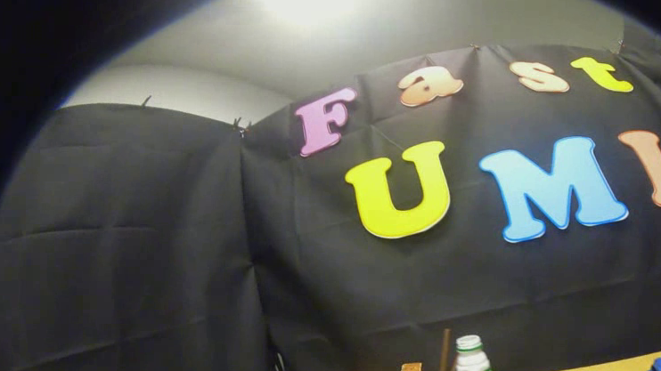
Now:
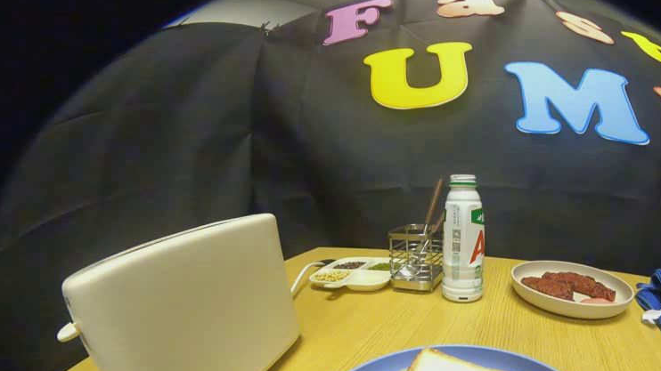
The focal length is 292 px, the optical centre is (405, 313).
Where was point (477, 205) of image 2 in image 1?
[484, 365]
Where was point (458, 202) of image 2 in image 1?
[467, 367]
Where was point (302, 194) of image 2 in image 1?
[317, 336]
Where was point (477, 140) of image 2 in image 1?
[470, 262]
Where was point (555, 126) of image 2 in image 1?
[539, 228]
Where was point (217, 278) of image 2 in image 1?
out of view
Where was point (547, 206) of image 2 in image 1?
[546, 316]
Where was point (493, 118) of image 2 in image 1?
[480, 233]
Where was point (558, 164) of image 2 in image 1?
[549, 268]
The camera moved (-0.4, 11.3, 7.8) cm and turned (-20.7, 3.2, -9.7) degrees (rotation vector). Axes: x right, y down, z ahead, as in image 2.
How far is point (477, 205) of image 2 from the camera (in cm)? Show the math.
Same point in image 1: (484, 365)
Lens distortion: too large to triangulate
Depth by eye ≈ 36.7 cm
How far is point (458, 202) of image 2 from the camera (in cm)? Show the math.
Same point in image 1: (467, 367)
Lens distortion: too large to triangulate
Depth by eye ≈ 36.6 cm
